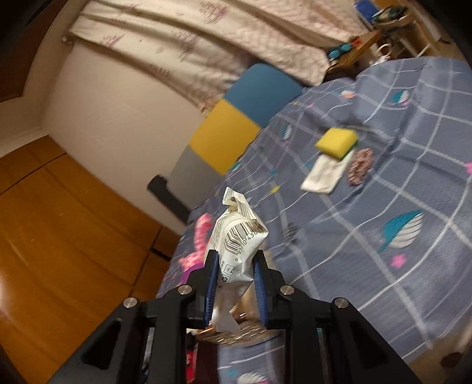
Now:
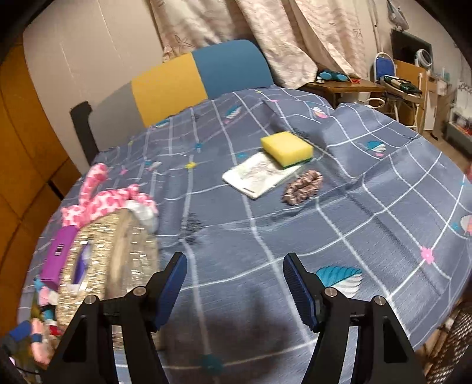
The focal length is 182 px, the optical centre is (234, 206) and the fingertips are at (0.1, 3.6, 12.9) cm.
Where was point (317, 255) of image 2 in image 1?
[384, 214]
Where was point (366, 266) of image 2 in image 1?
[424, 205]
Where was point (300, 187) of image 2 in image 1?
[358, 168]
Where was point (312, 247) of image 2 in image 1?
[380, 209]
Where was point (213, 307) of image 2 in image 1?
[322, 282]
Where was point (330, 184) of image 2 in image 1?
[379, 153]
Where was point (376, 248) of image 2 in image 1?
[428, 186]
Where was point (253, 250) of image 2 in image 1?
[338, 230]
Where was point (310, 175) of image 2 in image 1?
[362, 154]
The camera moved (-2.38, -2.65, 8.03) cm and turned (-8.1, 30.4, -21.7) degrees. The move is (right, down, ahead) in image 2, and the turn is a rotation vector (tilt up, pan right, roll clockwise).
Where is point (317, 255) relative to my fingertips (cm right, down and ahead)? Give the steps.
In image 1: (384, 214)
Lens distortion: too large to triangulate
Estimated depth ≈ 20.4 cm
Right of the camera ≈ 10.3 cm
Down from the camera ≈ 6.0 cm
Offset = (right, down, depth) − fingertips = (10.3, 6.0, 20.4) − (0.1, 3.6, 12.9) = (10.2, 2.4, 7.5) cm
Would the fingertips close on that exact spot? no
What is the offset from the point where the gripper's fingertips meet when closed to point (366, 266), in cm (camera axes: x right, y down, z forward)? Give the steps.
In image 1: (424, 205)
Lens distortion: too large to triangulate
Estimated depth ≈ 17.2 cm
Right of the camera ≈ 16.2 cm
Down from the camera ≈ 7.3 cm
Offset = (right, down, depth) − fingertips = (16.2, 7.3, 17.2) − (0.1, 3.6, 12.9) = (16.1, 3.7, 4.3) cm
Would the fingertips close on that exact spot? no
